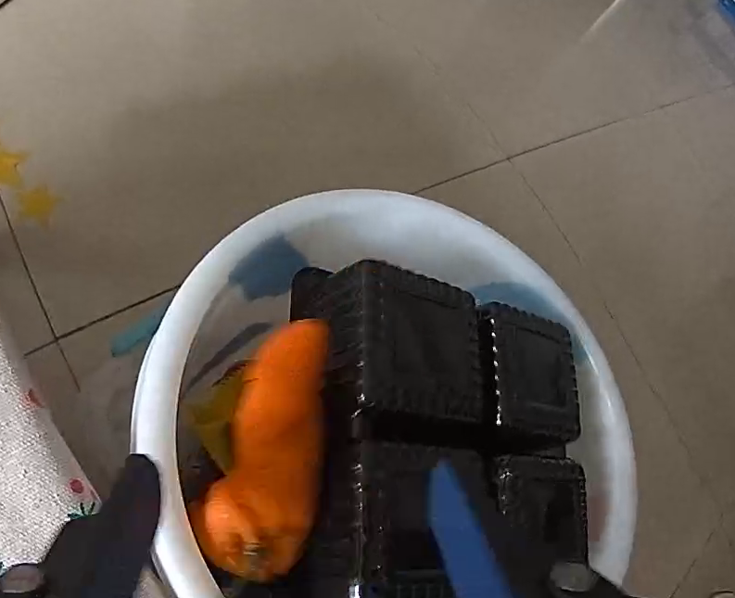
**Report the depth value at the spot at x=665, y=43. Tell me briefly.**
Close to 1.363 m.

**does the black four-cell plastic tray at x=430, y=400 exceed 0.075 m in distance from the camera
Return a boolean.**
True

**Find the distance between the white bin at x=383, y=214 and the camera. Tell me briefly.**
The white bin at x=383, y=214 sits about 0.212 m away.

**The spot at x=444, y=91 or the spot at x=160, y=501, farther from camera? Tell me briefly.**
the spot at x=444, y=91

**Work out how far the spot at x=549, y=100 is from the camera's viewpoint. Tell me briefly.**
That's 0.893 m.

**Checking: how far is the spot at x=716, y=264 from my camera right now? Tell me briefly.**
Roughly 0.952 m from the viewpoint.

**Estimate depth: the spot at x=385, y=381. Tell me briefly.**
It's roughly 0.159 m from the lens.

